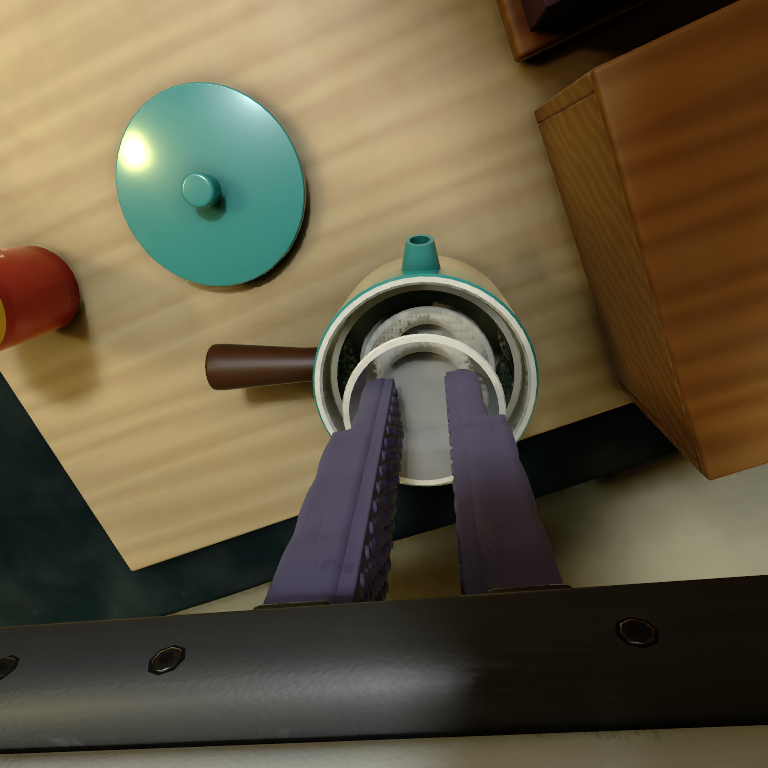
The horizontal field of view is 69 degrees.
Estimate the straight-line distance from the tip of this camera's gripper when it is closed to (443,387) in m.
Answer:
0.014

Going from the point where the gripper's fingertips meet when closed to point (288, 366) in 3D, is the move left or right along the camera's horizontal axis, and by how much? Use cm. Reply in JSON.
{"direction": "left", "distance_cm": 5.8}

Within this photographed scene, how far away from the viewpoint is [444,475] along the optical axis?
207 millimetres

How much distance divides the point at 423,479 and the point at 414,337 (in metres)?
0.054

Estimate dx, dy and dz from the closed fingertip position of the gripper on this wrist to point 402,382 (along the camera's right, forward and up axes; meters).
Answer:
(-0.008, 0.011, 0.008)

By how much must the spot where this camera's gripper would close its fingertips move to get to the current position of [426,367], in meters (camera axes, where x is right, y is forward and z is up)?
(0.002, 0.008, 0.014)

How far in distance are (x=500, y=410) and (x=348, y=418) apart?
5.4 cm

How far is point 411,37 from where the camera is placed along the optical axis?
242mm

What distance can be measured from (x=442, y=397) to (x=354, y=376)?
0.136ft

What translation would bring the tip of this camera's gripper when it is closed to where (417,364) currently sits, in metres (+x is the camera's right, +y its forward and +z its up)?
(-0.002, 0.008, 0.015)

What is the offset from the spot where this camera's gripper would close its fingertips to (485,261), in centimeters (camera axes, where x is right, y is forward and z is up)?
(3.4, 6.4, 6.7)

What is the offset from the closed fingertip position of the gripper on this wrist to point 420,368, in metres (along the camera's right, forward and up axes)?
(-0.001, 0.008, 0.014)

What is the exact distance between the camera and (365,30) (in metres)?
0.243

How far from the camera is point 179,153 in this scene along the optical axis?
10.03 inches

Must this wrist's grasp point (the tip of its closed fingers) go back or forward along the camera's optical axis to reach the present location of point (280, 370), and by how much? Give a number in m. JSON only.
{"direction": "forward", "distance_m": 0.047}

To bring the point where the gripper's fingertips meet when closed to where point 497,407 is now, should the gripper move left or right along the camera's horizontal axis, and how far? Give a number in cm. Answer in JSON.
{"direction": "right", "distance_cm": 2.5}

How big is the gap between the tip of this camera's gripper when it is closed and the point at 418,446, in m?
0.020

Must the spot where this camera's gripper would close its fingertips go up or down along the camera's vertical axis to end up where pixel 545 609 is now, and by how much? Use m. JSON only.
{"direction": "down", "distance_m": 0.021}

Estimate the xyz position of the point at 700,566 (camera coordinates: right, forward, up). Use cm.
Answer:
(16.2, 28.7, -9.4)

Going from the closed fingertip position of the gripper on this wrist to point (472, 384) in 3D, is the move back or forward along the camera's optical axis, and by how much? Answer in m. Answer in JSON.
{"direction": "back", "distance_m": 0.023}
